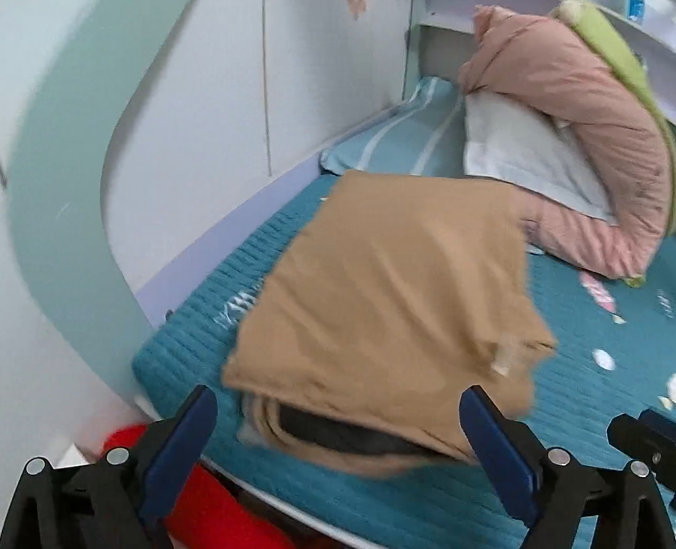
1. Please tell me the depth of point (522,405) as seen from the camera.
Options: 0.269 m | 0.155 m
0.269 m
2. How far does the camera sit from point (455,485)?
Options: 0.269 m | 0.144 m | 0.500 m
0.269 m
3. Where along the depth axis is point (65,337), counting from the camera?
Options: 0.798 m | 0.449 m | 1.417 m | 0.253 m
0.253 m
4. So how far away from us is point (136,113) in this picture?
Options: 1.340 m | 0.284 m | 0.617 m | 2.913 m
0.284 m
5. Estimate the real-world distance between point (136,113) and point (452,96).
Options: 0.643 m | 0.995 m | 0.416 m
0.995 m
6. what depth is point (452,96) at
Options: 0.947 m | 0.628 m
0.947 m
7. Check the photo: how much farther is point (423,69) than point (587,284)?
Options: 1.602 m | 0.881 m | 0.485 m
0.485 m
